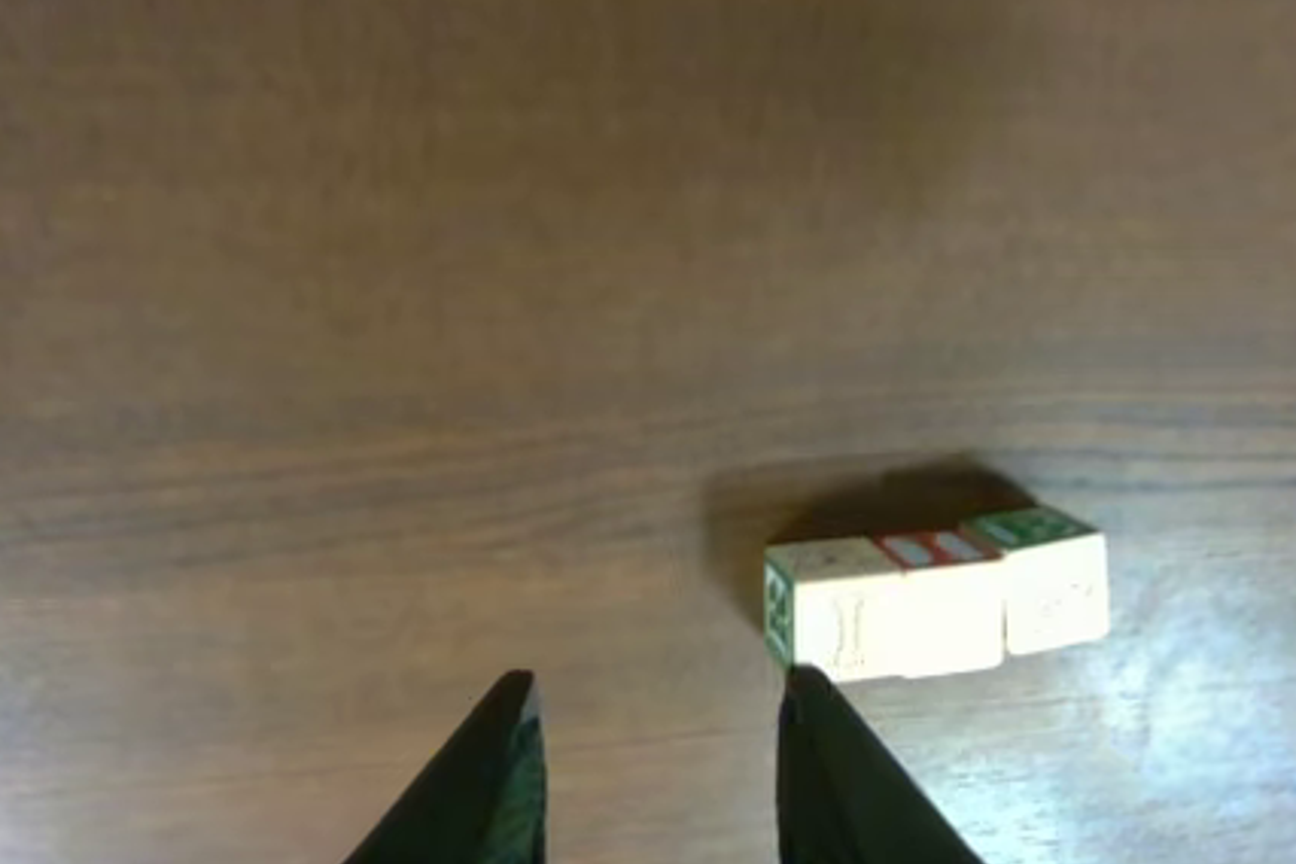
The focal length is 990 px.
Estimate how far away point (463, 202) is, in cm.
25.8
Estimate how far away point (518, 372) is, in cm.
26.7
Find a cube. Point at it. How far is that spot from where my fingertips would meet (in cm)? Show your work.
Where the fingertips would meet: pixel (658, 722), depth ≈ 9.5 cm
Cube: pixel (1048, 549), depth ≈ 27.1 cm
Ahead = object depth - fingertip depth = 27.1 - 9.5 = 17.6 cm
Right of the fingertips ≈ 10.5 cm
Down from the fingertips ≈ 1.5 cm
Distance = sqrt(ahead^2 + right^2 + down^2) = sqrt(17.6^2 + 10.5^2 + 1.5^2) = 20.5 cm
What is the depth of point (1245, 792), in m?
0.334
